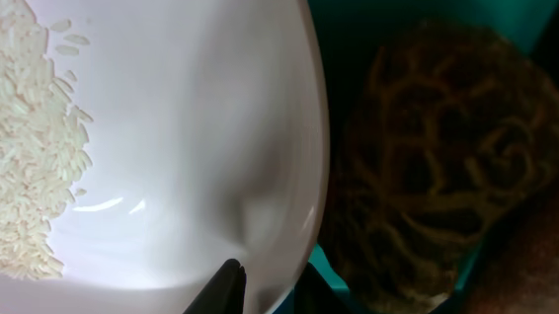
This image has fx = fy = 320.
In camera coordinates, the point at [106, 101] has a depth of 9.8 cm.
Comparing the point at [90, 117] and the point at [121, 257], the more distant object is the point at [121, 257].
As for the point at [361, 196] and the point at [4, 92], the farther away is the point at [4, 92].
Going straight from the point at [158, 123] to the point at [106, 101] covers 1.8 cm.
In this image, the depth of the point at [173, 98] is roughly 9.3 cm.
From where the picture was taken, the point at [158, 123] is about 9.9 cm away.
